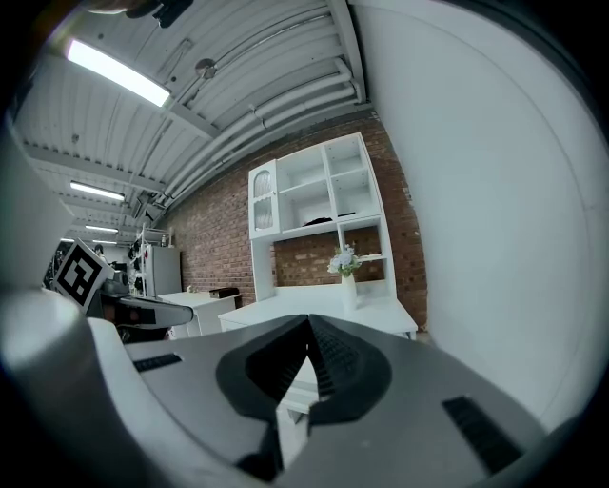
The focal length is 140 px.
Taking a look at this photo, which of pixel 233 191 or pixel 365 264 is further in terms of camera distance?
pixel 233 191

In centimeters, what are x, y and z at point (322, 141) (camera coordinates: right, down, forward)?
(15.2, -105.2, 128.7)

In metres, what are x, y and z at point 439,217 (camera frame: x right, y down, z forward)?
(0.737, -0.149, 0.631)

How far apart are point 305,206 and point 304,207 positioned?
0.46 inches

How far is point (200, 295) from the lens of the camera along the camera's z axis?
147.5cm

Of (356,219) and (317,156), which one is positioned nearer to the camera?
(356,219)

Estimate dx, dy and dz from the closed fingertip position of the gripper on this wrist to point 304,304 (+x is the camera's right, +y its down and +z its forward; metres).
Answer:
(-0.007, 0.334, 0.780)

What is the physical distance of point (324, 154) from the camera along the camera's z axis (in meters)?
0.951

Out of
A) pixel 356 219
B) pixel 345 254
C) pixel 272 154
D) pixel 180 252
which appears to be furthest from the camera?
pixel 180 252

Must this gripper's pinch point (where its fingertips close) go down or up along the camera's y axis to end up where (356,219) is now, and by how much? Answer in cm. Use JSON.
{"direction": "up", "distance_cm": 20.1}

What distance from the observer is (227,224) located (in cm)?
167.9

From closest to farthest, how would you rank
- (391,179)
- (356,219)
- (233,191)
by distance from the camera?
(356,219)
(391,179)
(233,191)

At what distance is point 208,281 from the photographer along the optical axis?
176.8 cm

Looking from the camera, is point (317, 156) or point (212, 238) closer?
point (317, 156)

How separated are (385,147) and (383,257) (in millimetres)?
1028

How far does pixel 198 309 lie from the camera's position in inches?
40.75

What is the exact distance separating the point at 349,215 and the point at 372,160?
69.0 centimetres

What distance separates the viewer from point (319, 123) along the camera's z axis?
132.5 centimetres

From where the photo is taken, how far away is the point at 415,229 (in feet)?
3.081

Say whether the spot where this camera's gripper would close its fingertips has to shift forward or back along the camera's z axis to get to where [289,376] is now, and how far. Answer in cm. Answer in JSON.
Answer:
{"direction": "back", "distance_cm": 2.9}

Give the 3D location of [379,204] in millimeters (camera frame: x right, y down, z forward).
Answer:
(426, -237, 784)

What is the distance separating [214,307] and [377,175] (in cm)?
190.0

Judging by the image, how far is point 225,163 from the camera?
1.784 meters

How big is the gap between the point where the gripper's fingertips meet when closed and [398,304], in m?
0.728

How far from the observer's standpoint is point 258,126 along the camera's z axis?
1246 millimetres

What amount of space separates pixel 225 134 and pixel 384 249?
194.0 cm

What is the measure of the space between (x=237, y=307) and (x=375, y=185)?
176.6 centimetres
